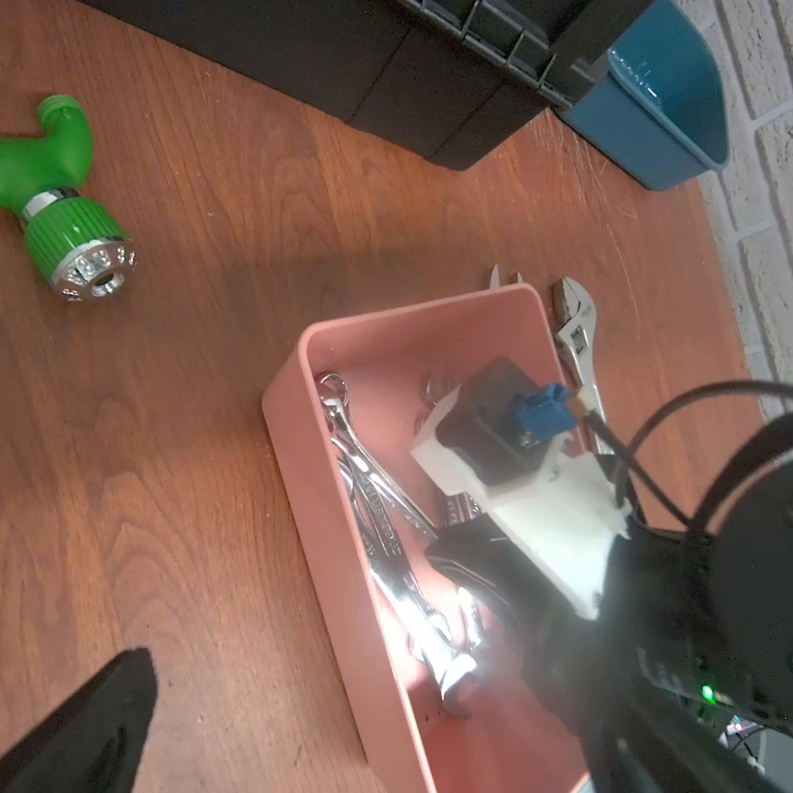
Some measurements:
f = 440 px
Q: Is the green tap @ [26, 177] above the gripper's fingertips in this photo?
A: Yes.
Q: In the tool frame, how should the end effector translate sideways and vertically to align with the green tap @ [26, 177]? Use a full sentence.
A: The gripper should go 14.4 centimeters to the left and 8.3 centimeters up.
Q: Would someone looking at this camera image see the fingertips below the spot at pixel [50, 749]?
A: No.
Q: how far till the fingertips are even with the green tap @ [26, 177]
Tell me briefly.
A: The green tap @ [26, 177] is 14.5 centimeters ahead.
